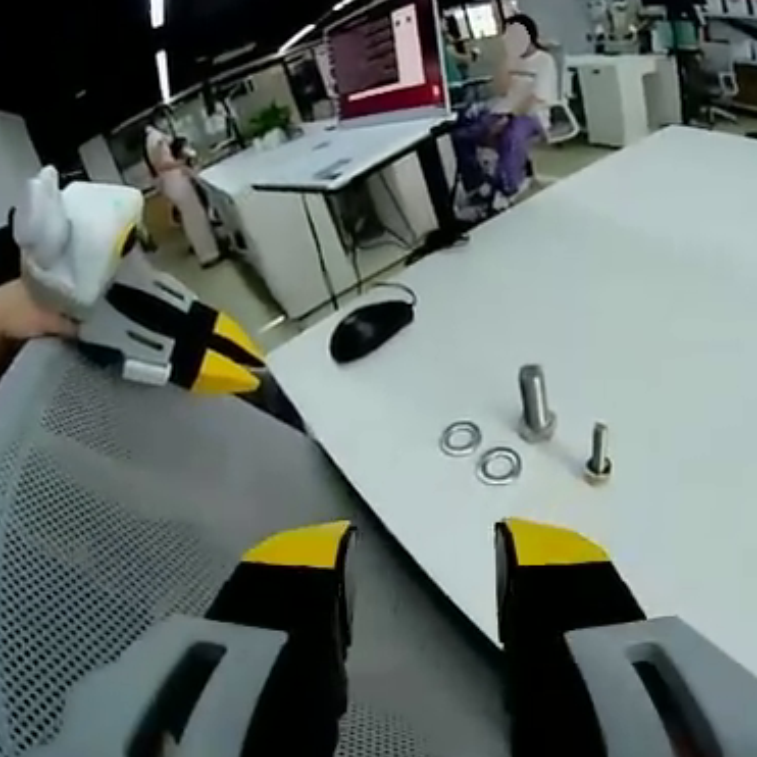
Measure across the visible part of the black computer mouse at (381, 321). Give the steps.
Actual size ≈ 11.1 cm
Edges: (328, 348), (412, 306)
Size in pixels = √((412 − 328)² + (348 − 306)²) = 94 px
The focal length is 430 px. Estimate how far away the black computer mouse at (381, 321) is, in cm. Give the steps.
Depth = focal length × actual size ÷ size in pixels = 430 × 11.1 ÷ 94 = 50.8 cm
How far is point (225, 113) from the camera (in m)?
3.582
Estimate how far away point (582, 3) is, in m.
2.937
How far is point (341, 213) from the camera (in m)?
2.198
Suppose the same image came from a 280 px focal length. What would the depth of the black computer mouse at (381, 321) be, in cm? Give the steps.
Depth = focal length × actual size ÷ size in pixels = 280 × 11.1 ÷ 94 = 33.1 cm
